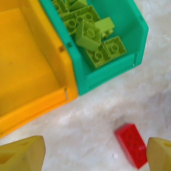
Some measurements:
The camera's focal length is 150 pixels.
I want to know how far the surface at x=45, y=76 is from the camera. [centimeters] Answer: 23.8 centimeters
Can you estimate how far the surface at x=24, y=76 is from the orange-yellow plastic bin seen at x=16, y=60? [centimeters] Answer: 2.7 centimeters
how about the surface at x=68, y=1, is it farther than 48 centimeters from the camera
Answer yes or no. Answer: no
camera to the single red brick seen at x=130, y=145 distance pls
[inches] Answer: 9.1 inches
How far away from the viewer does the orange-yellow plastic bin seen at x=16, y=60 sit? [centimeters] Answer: 23.2 centimeters
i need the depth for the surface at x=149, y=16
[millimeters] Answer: 315 millimeters
